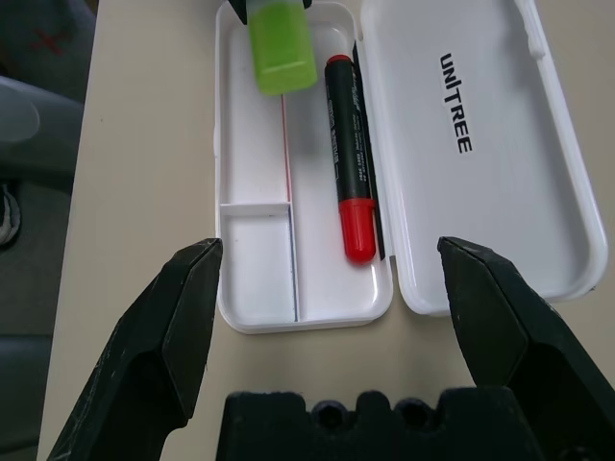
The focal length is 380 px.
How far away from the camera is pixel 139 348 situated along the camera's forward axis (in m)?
0.074

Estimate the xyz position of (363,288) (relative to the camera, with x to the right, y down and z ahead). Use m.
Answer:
(0.033, 0.031, 0.198)

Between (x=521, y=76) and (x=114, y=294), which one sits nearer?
(x=521, y=76)

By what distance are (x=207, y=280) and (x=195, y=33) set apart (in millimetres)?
193

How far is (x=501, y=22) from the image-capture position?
0.529ft

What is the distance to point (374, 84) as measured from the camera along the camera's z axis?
0.220m

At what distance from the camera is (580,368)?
0.068 metres

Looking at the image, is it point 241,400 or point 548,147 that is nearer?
point 241,400

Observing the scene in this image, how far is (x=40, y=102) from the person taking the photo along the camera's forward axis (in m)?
0.364

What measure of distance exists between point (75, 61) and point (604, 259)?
4.269 feet

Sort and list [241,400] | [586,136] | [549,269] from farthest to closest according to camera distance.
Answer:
[586,136] → [549,269] → [241,400]

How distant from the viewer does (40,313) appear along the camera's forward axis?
0.887m

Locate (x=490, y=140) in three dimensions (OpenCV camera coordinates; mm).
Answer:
(82, -39, 161)

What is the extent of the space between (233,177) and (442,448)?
6.86 inches

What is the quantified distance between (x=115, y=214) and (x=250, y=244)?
0.072 m

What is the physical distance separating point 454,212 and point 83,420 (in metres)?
0.160

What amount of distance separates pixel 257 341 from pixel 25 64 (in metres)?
1.251

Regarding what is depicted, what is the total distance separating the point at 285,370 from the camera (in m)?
0.183

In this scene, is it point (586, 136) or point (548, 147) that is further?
point (586, 136)

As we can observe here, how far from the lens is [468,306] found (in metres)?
0.100

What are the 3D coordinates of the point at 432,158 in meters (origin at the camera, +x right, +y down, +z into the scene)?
(0.066, -0.035, 0.187)

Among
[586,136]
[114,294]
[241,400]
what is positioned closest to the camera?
[241,400]

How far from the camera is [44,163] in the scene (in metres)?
0.362
